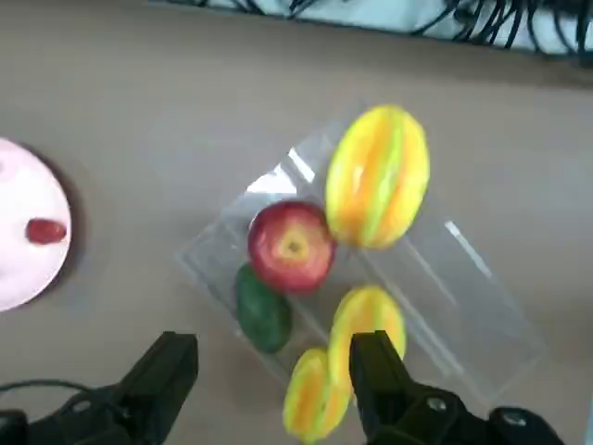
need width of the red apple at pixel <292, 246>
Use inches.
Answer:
2.8 inches.
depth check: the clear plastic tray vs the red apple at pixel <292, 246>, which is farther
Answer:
The clear plastic tray.
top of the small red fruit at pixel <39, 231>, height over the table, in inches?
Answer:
1.0 inches.
